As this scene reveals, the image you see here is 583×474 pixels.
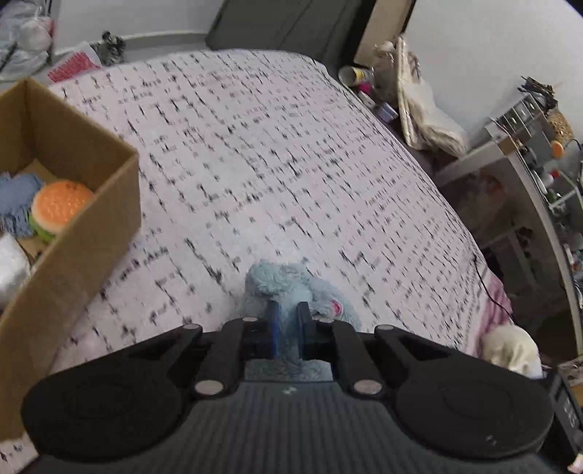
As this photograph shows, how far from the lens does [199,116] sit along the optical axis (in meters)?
0.299

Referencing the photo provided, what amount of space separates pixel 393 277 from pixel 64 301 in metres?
0.331

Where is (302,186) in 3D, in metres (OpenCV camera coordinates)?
(0.016, -0.067, 0.317)

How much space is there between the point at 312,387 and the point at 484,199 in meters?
0.978

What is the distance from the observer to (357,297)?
0.916ft

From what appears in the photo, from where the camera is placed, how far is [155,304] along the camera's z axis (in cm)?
18.8

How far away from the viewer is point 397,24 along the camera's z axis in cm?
68.5

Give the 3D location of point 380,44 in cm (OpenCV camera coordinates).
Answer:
(30.8, -66.7, 69.2)

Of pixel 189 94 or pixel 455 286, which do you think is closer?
pixel 189 94

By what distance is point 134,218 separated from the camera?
6.57 inches

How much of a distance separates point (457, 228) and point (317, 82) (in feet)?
1.406

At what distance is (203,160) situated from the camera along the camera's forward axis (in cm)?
27.0

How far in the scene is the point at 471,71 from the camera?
0.668 m

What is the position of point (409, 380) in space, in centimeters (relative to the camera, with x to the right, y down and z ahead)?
(3.1, 3.6, 6.0)

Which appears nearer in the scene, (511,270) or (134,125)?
(134,125)

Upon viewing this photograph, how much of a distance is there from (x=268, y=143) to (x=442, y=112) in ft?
2.544

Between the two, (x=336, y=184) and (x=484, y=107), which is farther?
(x=484, y=107)

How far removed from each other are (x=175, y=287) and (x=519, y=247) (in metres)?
1.045

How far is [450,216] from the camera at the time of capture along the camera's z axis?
19.78 inches

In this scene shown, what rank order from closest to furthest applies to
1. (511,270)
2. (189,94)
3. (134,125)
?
(134,125)
(189,94)
(511,270)

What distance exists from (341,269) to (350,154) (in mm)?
226

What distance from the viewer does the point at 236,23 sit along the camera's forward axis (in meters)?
1.102

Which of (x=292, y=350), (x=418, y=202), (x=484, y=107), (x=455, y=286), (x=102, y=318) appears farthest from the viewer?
(x=484, y=107)
